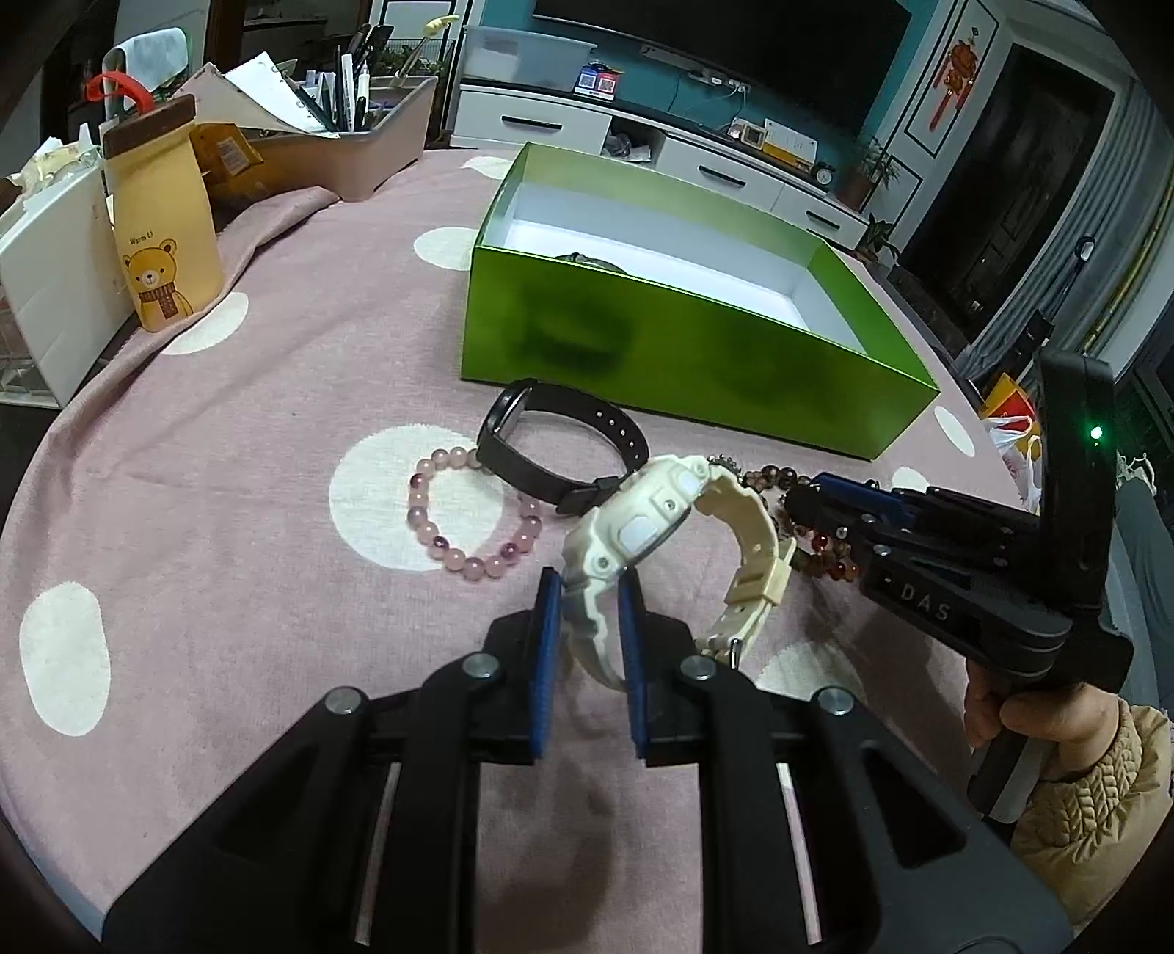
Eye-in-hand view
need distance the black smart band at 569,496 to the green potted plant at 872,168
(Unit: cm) 267.8 cm
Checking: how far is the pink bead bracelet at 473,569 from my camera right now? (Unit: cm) 15.6 cm
